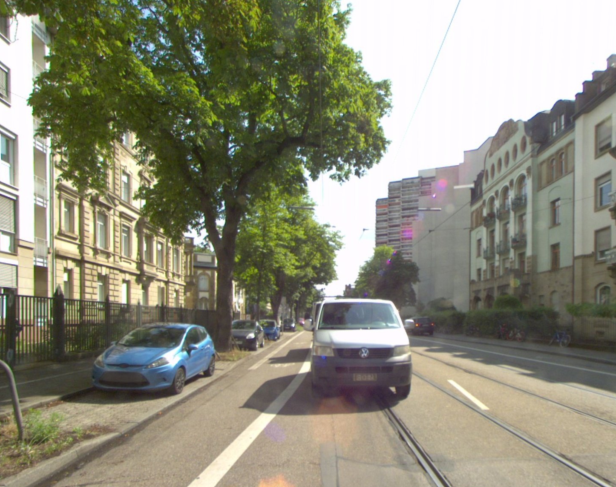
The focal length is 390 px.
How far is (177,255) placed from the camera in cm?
3916

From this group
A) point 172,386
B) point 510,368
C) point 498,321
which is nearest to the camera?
point 172,386

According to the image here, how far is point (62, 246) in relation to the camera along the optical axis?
74.1ft

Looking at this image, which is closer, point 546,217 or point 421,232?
point 546,217

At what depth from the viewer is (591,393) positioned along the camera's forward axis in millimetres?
7305

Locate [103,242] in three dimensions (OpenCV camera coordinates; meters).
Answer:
(-12.78, 0.18, 26.65)

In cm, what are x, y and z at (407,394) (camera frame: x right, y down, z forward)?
(182, 272, 656)

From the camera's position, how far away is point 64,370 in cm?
1146

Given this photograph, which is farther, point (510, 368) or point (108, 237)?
point (108, 237)

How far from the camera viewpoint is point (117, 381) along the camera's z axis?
24.5 ft

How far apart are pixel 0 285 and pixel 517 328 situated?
95.3 ft

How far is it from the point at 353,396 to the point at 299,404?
125 centimetres

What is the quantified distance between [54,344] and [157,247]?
23.1 meters

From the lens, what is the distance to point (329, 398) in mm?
7406

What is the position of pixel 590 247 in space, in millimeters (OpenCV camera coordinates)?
(19314, 210, 25034)

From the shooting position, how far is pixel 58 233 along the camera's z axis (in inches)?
880

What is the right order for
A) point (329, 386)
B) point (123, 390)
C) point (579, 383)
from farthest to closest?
point (579, 383) → point (123, 390) → point (329, 386)

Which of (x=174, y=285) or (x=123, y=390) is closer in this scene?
(x=123, y=390)

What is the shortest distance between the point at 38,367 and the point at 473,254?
44129mm

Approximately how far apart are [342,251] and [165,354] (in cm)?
2317

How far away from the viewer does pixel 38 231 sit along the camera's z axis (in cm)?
2142

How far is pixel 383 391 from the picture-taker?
20.1ft

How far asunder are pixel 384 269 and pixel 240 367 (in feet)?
171
